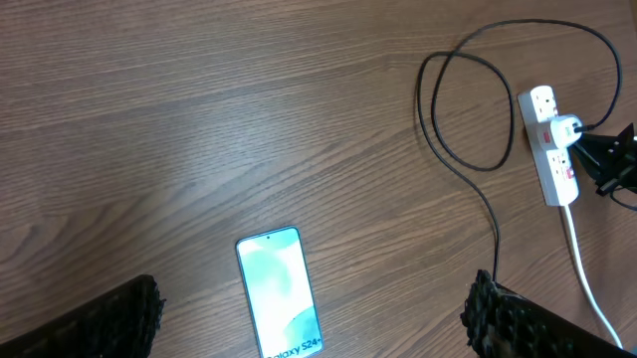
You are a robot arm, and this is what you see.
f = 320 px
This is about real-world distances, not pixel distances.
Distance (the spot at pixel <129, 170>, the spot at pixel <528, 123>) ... 23.7 inches
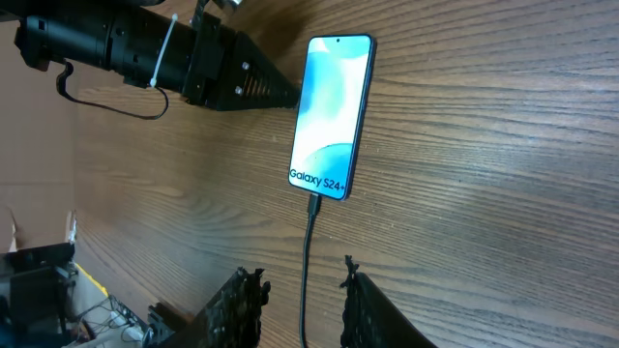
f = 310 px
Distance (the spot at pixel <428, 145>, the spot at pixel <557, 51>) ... 4.1 inches
